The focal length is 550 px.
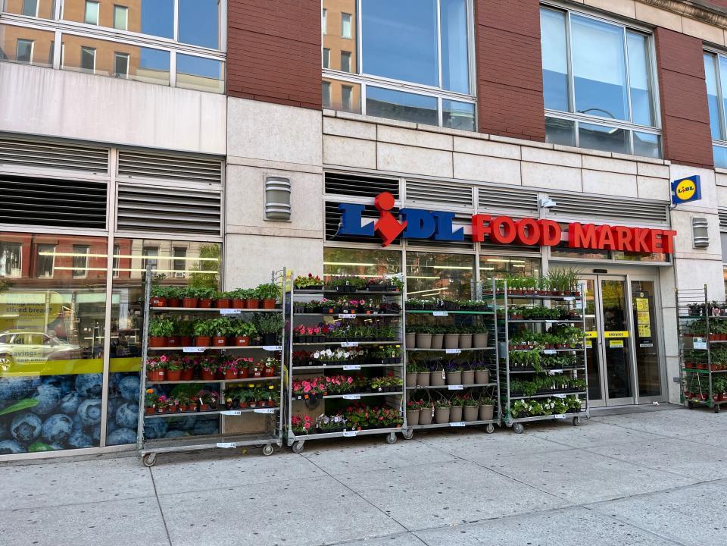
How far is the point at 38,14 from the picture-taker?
24.7 feet

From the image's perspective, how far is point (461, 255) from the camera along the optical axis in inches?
383

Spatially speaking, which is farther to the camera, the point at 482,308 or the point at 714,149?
the point at 714,149

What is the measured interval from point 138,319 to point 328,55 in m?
5.33

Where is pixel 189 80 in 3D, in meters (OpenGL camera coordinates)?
(-2.60, 2.88, -8.22)

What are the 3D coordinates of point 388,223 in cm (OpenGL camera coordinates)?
(41, 79, -877)

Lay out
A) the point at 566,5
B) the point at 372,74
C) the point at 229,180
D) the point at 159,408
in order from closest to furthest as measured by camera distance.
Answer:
1. the point at 159,408
2. the point at 229,180
3. the point at 372,74
4. the point at 566,5

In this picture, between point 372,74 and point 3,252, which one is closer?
point 3,252

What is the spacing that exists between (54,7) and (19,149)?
2.11 meters

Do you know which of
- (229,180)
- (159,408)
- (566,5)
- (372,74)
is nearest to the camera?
(159,408)

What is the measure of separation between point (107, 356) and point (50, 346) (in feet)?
2.27

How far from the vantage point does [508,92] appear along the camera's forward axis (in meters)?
10.5

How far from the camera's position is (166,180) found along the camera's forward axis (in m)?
7.88

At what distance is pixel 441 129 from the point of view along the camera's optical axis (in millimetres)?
9688

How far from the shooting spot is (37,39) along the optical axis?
7.46m

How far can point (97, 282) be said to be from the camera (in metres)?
7.35

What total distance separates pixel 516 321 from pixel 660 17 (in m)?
8.55

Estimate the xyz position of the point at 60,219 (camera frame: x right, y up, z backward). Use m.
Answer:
(-3.99, 0.70, -7.25)

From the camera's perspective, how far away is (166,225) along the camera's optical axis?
7.79 metres

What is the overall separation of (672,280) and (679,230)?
3.72 feet

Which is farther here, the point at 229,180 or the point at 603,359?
the point at 603,359

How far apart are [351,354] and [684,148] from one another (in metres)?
9.30

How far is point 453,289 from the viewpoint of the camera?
960 centimetres
